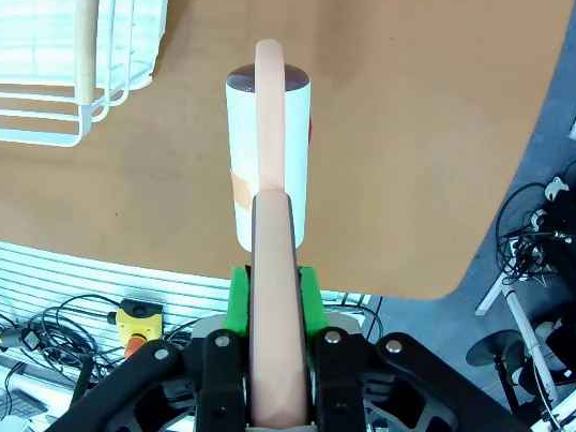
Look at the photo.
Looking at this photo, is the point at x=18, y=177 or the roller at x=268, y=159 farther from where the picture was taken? the point at x=18, y=177
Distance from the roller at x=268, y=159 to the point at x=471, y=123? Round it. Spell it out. thirty-one centimetres
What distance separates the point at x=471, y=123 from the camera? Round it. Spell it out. thirty-eight centimetres
